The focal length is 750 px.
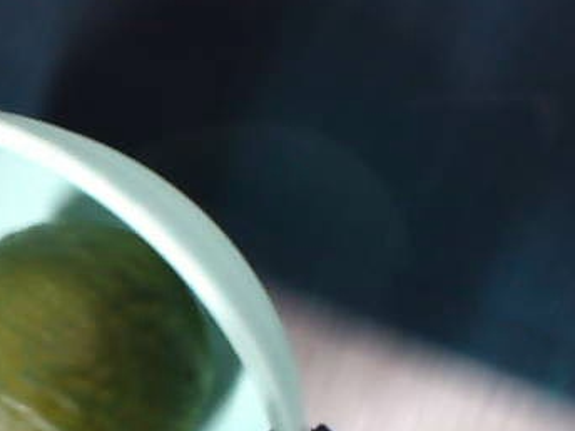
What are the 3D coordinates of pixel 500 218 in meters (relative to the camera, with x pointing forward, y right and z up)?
(0.174, 0.049, -0.001)

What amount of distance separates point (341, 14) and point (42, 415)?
0.111 m

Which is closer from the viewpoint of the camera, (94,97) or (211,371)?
(211,371)

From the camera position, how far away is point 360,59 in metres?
0.177

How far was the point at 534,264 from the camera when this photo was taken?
174mm

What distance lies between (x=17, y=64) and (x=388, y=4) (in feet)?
0.308

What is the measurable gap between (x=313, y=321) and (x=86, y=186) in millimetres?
105

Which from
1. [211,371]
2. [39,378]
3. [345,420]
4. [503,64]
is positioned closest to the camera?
[39,378]

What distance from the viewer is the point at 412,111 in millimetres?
176

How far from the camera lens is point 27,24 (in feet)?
0.636

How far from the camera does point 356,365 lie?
0.190 metres

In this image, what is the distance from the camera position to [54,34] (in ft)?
0.632

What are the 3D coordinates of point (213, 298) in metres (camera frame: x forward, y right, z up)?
(0.092, -0.009, -0.010)

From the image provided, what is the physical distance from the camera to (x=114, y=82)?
191 mm

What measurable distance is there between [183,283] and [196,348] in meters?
0.012

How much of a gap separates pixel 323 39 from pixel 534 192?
0.060 meters

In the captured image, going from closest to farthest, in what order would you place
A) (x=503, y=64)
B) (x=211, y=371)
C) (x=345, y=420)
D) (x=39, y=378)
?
(x=39, y=378) → (x=211, y=371) → (x=503, y=64) → (x=345, y=420)

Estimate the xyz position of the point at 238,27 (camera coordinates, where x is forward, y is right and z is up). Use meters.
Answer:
(0.183, -0.012, 0.044)

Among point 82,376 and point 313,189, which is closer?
point 82,376

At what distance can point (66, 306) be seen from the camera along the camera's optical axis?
12.0 cm

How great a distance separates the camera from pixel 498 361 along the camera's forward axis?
178mm

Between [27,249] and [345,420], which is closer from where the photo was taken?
[27,249]
